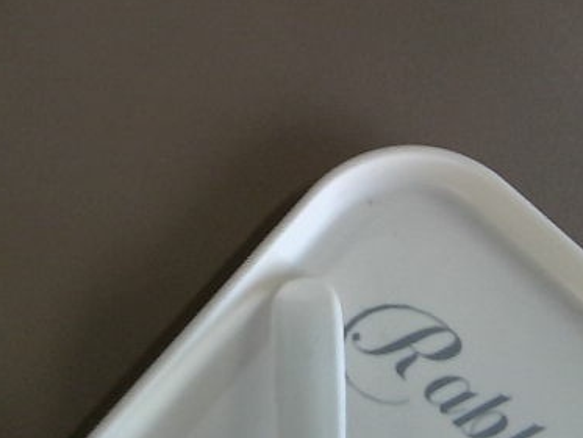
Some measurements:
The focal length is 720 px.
The z-distance from the camera to pixel (77, 197) is 188 mm.
The camera sees pixel (260, 379) at a depth of 183 mm.
Pixel (38, 182) lies at roughly 188 mm from the camera.
distance from pixel (38, 182) to pixel (243, 296) is roughly 60 mm
Pixel (128, 99) lies at roughly 191 mm from the camera.
